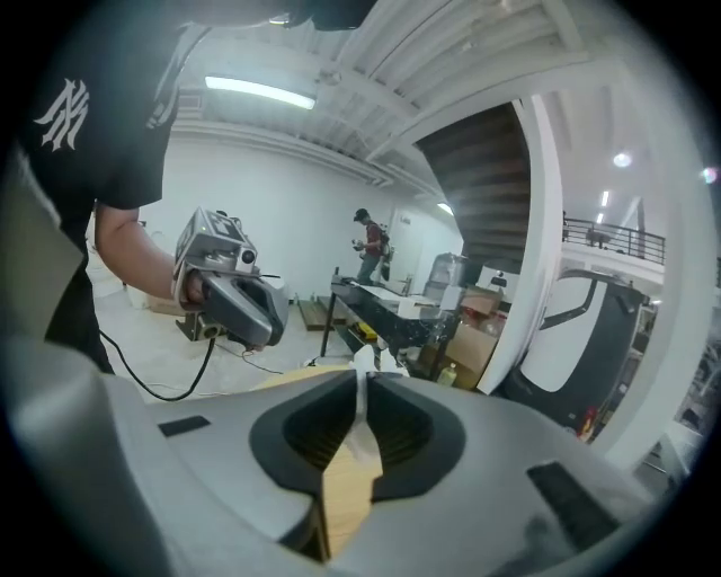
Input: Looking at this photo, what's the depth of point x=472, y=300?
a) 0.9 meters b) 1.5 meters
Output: b
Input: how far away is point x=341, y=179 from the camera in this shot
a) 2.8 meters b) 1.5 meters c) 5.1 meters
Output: a
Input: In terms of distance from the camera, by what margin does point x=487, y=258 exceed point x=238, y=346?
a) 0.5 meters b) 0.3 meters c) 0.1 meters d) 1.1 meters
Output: d
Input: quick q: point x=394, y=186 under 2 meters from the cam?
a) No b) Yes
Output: a
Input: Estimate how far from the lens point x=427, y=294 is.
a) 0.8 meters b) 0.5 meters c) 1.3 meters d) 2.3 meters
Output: d
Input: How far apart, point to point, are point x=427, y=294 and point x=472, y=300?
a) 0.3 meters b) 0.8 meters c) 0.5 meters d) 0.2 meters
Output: b
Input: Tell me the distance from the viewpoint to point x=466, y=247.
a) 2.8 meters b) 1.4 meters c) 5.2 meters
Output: a
